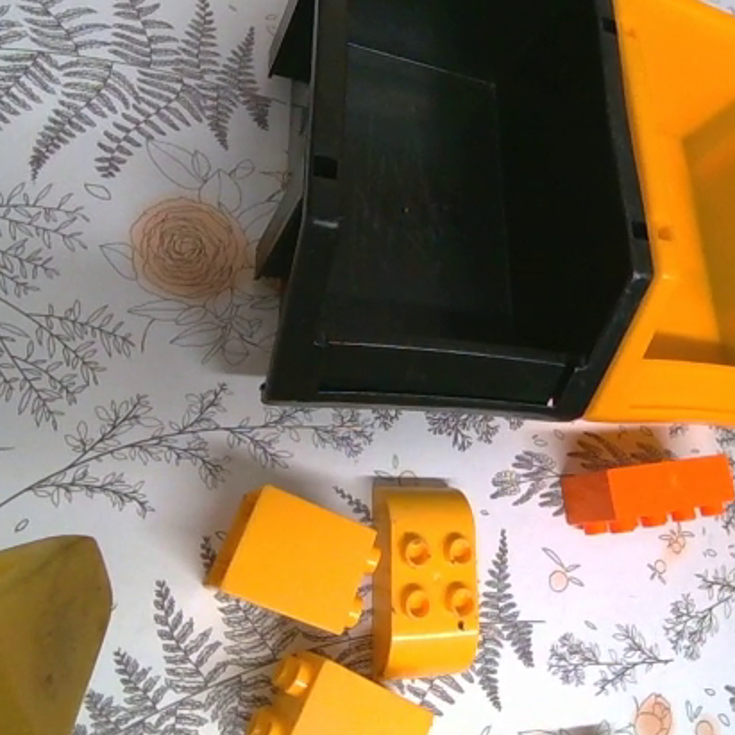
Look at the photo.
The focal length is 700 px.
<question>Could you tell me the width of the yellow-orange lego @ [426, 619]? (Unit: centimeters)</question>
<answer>3.4 cm.</answer>
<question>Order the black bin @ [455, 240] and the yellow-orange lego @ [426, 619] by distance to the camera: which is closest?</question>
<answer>The yellow-orange lego.</answer>
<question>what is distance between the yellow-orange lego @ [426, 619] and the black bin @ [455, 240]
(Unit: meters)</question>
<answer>0.150 m.</answer>
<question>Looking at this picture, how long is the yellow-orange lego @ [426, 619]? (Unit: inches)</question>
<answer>2.3 in.</answer>
